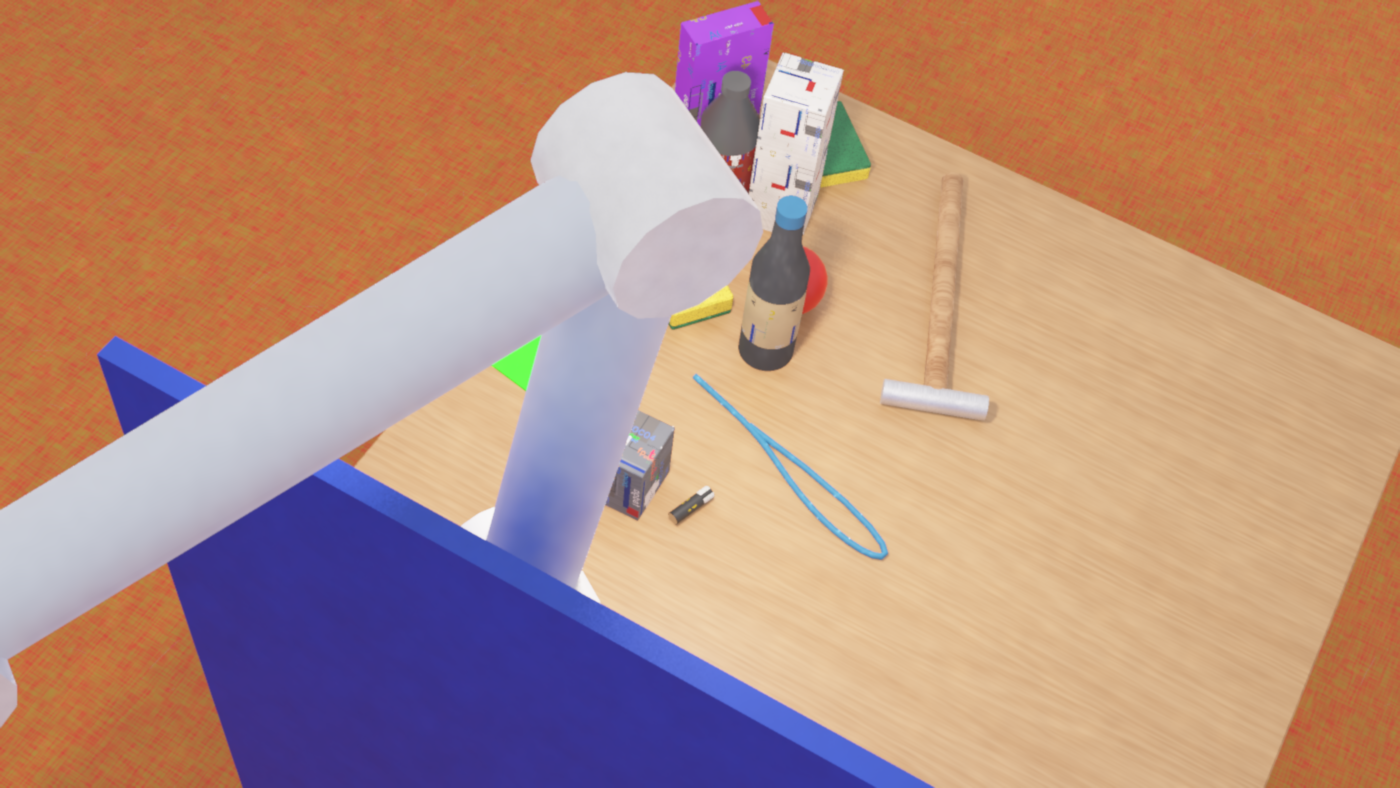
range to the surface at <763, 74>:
2.0 m
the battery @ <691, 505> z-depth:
1.8 m
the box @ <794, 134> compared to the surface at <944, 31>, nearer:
the box @ <794, 134>
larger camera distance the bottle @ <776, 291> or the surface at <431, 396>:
the bottle @ <776, 291>
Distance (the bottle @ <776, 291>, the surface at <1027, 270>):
0.4 m
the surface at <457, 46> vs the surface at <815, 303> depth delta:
1.2 m
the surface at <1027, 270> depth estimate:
2.0 m
